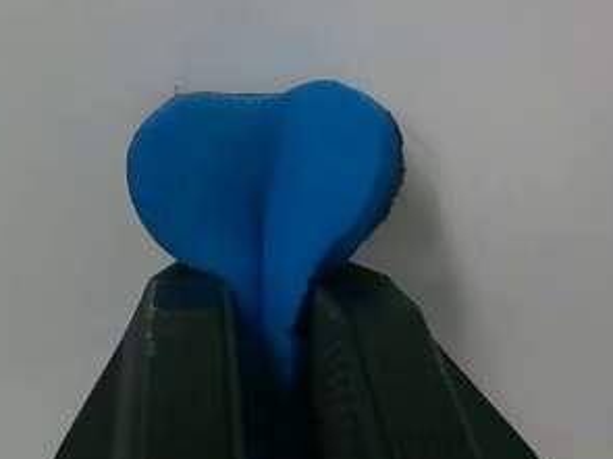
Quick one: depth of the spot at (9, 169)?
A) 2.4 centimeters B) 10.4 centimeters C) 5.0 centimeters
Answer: B) 10.4 centimeters
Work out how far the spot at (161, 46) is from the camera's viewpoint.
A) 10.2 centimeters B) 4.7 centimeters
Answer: A) 10.2 centimeters
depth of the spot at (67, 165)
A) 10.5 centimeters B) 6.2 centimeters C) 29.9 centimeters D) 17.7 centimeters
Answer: A) 10.5 centimeters
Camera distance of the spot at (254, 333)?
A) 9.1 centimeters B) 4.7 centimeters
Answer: A) 9.1 centimeters
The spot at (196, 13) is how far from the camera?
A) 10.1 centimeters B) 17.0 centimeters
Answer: A) 10.1 centimeters
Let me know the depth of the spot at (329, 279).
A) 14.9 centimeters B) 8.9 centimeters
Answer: B) 8.9 centimeters
